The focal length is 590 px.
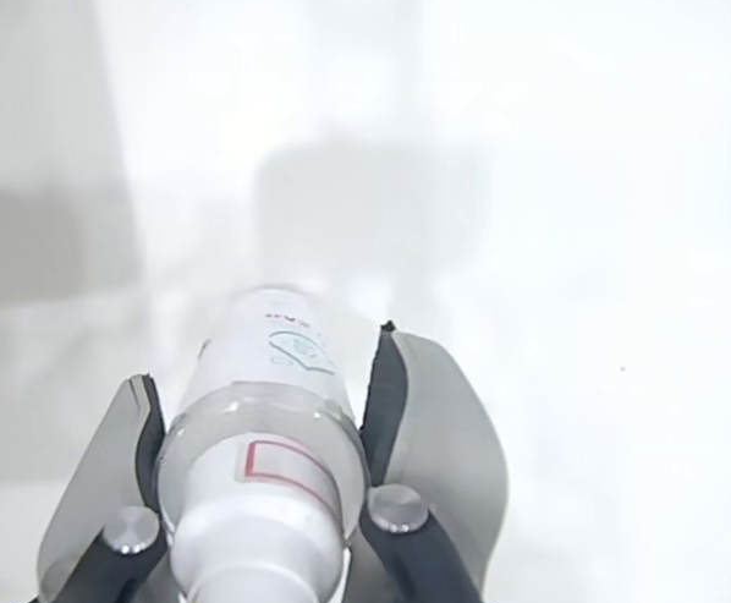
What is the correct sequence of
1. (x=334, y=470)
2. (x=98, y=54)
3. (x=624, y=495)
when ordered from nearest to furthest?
(x=334, y=470) → (x=98, y=54) → (x=624, y=495)

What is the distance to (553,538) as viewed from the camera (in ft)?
0.72

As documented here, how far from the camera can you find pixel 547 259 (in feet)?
0.65

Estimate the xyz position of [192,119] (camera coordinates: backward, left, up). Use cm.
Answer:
(-18.3, 5.5, 5.7)

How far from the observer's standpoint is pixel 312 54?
7.12 inches

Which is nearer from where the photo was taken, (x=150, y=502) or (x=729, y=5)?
(x=150, y=502)

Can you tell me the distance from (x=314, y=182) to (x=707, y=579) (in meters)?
0.21

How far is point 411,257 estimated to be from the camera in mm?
196

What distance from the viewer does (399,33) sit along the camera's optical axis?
0.18m

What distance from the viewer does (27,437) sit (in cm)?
20.4

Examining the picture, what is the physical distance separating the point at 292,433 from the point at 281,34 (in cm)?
13.2

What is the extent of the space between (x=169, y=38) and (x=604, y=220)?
14.5cm

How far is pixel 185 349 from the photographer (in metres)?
0.20

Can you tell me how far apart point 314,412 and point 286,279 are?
0.10 metres

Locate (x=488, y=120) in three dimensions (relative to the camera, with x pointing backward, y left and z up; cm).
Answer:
(-18.7, -3.6, 5.4)

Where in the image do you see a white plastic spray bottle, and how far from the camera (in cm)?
(260, 481), 8.1 cm

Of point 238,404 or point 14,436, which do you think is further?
point 14,436

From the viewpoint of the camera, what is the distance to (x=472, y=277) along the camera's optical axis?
7.78 inches
